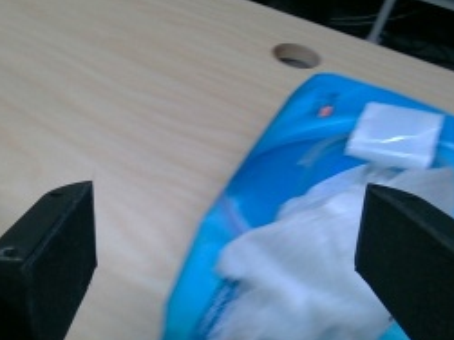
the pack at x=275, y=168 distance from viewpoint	204 mm.
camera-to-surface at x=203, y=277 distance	155 mm.
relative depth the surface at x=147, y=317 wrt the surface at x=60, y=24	-194 mm.
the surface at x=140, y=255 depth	221 mm.
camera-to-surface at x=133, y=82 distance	337 mm.
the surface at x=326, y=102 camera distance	241 mm.
